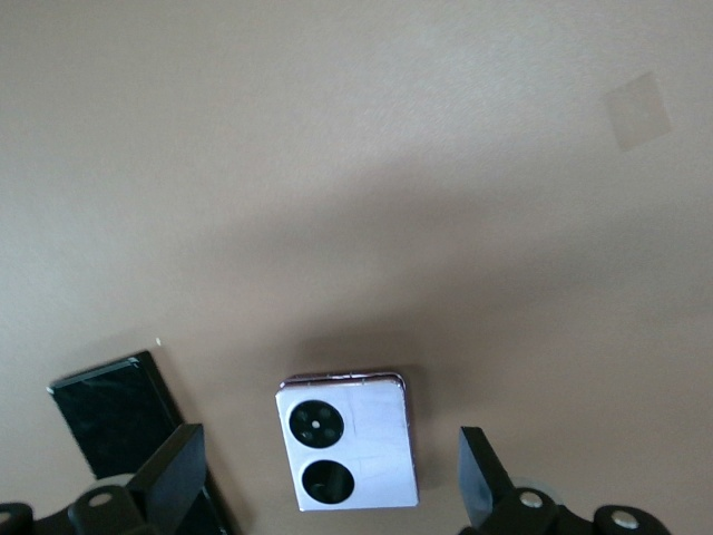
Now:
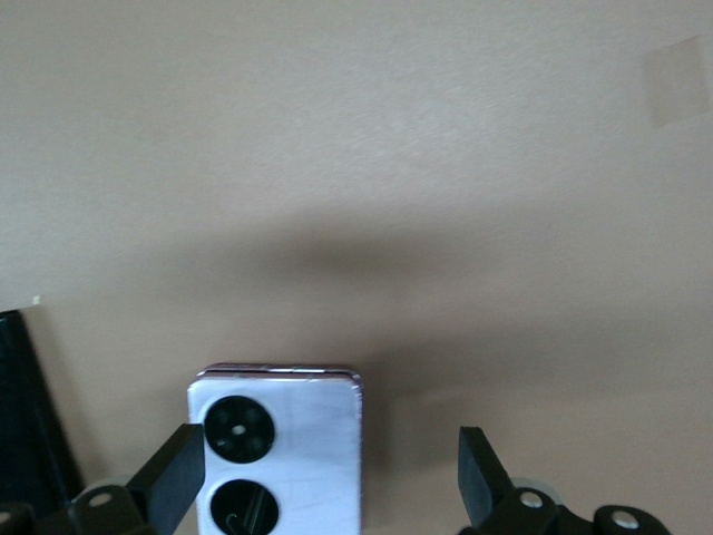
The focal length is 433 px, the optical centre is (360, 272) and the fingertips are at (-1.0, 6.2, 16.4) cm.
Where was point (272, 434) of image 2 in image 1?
[342, 425]
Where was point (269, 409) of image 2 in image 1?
[336, 407]
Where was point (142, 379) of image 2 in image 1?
[241, 392]
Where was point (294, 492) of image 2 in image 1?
[363, 466]
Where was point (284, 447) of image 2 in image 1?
[351, 434]
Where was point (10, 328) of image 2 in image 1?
[146, 364]
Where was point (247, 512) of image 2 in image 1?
[329, 482]
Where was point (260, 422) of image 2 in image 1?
[331, 418]
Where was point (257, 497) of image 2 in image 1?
[336, 471]
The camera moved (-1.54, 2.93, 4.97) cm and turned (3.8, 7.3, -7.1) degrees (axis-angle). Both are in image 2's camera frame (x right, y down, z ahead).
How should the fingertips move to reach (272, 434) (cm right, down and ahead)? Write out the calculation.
Same point in image 1: (342, 425)
Lens distortion: small
With the camera's turn undone = (342, 425) rotated by (-3.8, -7.3, 7.1) degrees = (263, 454)
Disparity in y = 454 − 434 = 20 px
Pixels from centre = 454 − 272 = 182 px
Depth = (focal length × move down − pixels from centre × move ahead) ÷ disparity = (433 × 2.93 − 182 × 4.97) ÷ 20 = (1268.69 − 904.54) ÷ 20 = 364.15 ÷ 20 = 18.2 cm
Right of the camera = (x − centre x) × depth ÷ focal length = (272 − 360) × 18.2 ÷ 433 = -3.7 cm
Down from the camera = (y − centre y) × depth ÷ focal length = (434 − 272) × 18.2 ÷ 433 = 6.8 cm
Offset = (right, down, depth) − fingertips = (-3.7, 6.8, 18.2) − (-1.0, 6.2, 16.4) = (-2.7, 0.6, 1.8) cm
Between the fingers? no
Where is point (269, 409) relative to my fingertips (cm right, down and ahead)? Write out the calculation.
Same point in image 1: (336, 407)
Lens distortion: small
With the camera's turn undone = (336, 407) rotated by (-3.8, -7.3, 7.1) degrees = (260, 434)
Disparity in y = 434 − 409 = 25 px
Pixels from centre = 434 − 272 = 162 px
Depth = (focal length × move down − pixels from centre × move ahead) ÷ disparity = (433 × 2.93 − 162 × 4.97) ÷ 25 = (1268.69 − 805.14) ÷ 25 = 463.55 ÷ 25 = 18.5 cm
Right of the camera = (x − centre x) × depth ÷ focal length = (269 − 360) × 18.5 ÷ 433 = -3.9 cm
Down from the camera = (y − centre y) × depth ÷ focal length = (409 − 272) × 18.5 ÷ 433 = 5.9 cm
Offset = (right, down, depth) − fingertips = (-3.9, 5.9, 18.5) − (-1.0, 6.2, 16.4) = (-2.9, -0.3, 2.1) cm
Between the fingers? no
